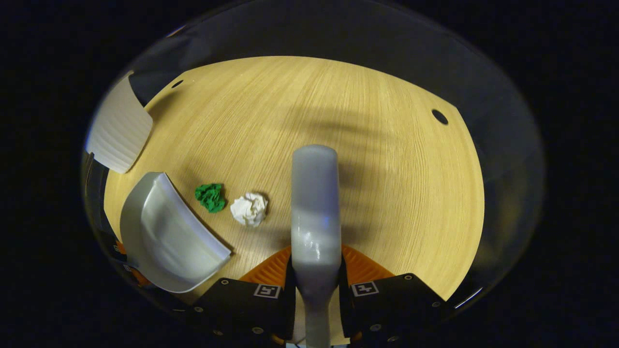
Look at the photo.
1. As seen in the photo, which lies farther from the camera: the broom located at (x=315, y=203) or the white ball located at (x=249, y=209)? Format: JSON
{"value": "white ball"}
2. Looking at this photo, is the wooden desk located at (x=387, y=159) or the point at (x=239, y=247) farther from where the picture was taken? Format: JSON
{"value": "wooden desk located at (x=387, y=159)"}
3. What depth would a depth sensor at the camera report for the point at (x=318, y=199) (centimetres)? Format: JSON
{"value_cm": 10.9}
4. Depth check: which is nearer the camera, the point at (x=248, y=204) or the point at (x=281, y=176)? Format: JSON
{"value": "point at (x=248, y=204)"}
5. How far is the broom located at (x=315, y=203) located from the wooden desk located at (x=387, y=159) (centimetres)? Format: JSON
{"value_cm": 14.9}
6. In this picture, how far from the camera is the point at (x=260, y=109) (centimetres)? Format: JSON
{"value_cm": 22.1}
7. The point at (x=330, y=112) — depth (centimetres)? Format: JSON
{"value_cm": 22.3}
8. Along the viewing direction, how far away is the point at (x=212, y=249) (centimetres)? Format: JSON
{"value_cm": 15.1}
